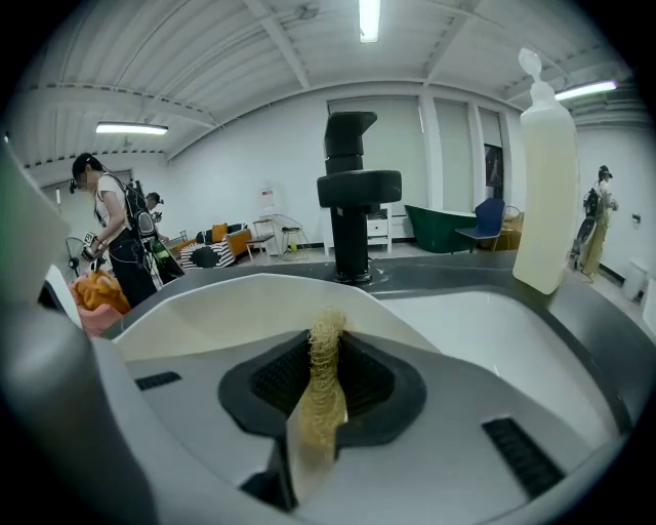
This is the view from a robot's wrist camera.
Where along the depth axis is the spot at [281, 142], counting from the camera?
92.9 in

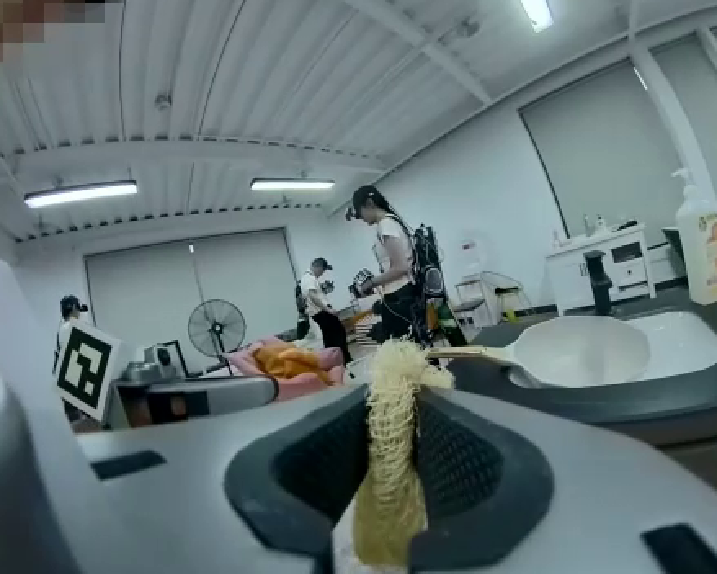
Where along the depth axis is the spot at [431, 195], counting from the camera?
139.7 in

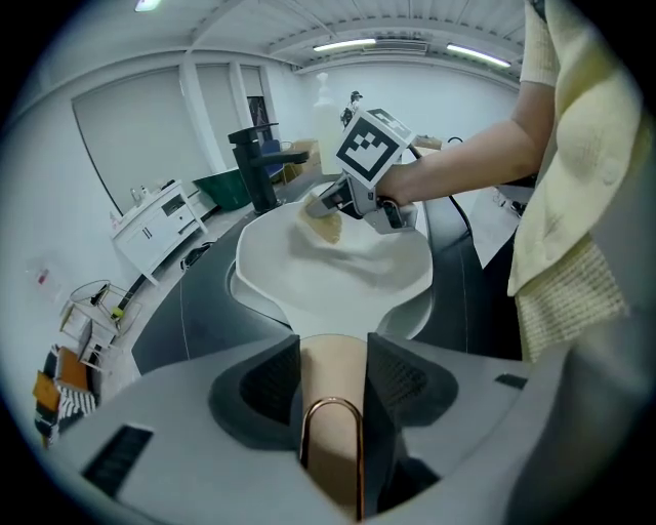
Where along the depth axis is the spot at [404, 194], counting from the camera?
7.6 in

